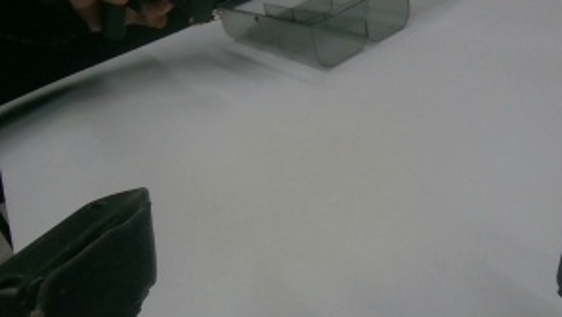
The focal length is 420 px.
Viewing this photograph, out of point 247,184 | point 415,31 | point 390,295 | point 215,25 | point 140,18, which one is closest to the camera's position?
point 390,295

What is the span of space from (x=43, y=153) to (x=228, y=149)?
187mm

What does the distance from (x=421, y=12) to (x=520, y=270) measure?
33.3 cm

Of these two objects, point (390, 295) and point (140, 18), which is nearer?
point (390, 295)

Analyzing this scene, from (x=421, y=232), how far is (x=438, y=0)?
0.335 meters

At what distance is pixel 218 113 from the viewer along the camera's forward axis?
363 mm

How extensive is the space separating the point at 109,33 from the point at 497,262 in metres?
0.410

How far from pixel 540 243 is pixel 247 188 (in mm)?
167

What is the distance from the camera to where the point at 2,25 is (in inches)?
16.66

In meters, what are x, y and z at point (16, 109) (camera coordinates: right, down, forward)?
(-0.297, -0.054, 0.494)

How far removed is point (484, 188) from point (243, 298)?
139 mm

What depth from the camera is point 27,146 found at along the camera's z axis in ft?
1.339

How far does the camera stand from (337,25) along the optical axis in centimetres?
36.7

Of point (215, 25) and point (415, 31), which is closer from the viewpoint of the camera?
point (415, 31)

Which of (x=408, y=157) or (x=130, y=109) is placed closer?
(x=408, y=157)

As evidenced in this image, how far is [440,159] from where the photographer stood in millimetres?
242

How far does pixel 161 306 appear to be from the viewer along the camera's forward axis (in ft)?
0.688

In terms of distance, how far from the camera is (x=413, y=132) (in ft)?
0.889

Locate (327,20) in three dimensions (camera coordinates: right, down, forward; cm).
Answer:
(4.1, -11.8, 36.1)

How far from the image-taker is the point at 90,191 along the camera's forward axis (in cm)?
31.4

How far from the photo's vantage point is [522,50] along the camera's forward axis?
320 mm

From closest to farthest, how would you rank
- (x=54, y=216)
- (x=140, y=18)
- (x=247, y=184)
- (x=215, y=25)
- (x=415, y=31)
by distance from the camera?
(x=247, y=184) < (x=54, y=216) < (x=415, y=31) < (x=140, y=18) < (x=215, y=25)

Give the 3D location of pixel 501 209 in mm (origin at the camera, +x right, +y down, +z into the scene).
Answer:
(112, 26, 200)
